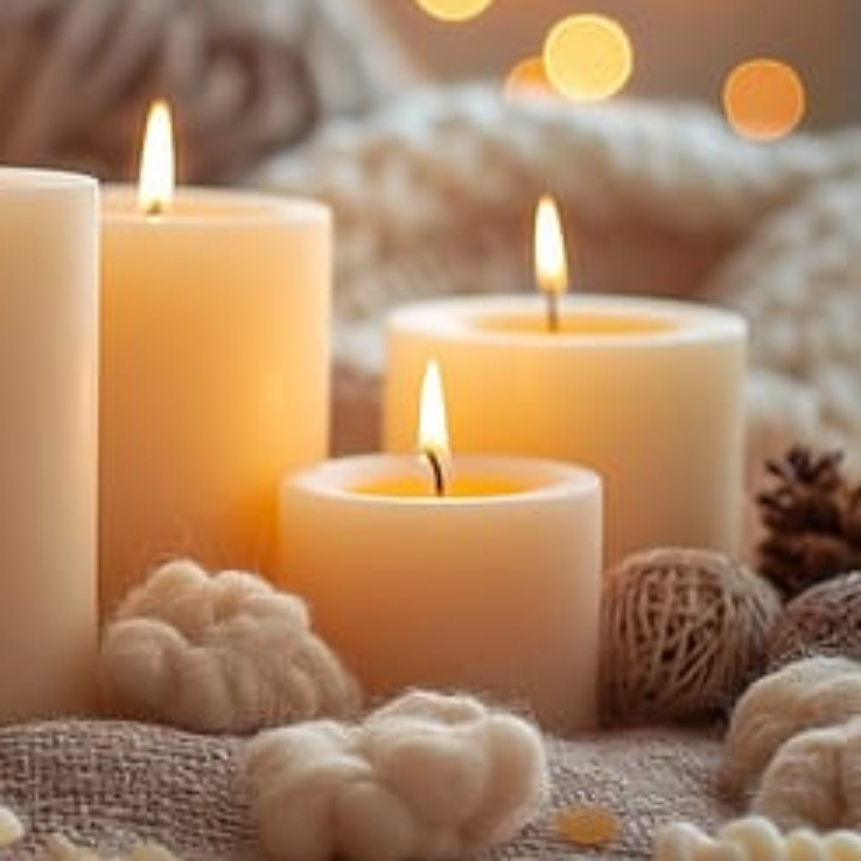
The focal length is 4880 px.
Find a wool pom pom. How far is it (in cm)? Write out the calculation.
Pixel: (397, 785)
Opposite edges: (253, 803), (544, 764)
Span in pixels = sqrt((544 - 253)^2 + (803 - 764)^2) = 294 px
Real span ≈ 5.6 cm
Distance from the camera = focal length * real span / span in pixels = 4880 * 5.6 / 294 = 93.0 cm
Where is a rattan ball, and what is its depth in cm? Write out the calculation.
Pixel: (680, 635)
Opposite edges: (603, 715), (743, 565)
Span in pixels = sqrt((743 - 603)^2 + (715 - 565)^2) = 205 px
Real span ≈ 4.5 cm
Distance from the camera = focal length * real span / span in pixels = 4880 * 4.5 / 205 = 107.1 cm
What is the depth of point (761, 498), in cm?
112.0
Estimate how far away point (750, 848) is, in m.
0.913
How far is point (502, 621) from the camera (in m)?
1.043
